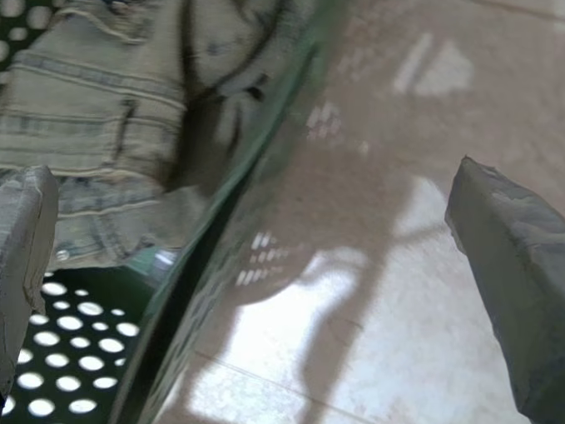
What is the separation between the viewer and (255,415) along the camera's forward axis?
468 millimetres

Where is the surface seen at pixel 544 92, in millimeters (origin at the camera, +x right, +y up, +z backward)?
(192, 89, -417)

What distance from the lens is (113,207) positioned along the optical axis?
370 millimetres

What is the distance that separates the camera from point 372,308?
0.448 metres

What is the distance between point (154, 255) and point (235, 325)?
0.094 meters

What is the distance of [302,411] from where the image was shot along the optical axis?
0.463 metres

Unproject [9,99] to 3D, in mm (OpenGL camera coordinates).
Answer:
(-201, 83, -363)

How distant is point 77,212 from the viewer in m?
0.384

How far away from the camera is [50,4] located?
1.343ft

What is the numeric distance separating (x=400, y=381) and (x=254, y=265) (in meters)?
0.151

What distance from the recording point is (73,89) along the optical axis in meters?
0.355

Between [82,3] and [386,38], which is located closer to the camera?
[82,3]

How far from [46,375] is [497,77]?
39.2cm

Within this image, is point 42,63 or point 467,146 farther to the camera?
point 467,146

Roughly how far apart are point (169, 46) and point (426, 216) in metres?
0.238

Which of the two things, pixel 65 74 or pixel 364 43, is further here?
pixel 364 43

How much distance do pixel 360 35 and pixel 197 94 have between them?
0.481 feet

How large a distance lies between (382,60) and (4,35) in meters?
0.298

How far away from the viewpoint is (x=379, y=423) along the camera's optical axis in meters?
0.454

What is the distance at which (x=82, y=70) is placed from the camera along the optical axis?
1.163 ft

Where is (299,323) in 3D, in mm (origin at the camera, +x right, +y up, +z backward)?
(12, -94, -458)
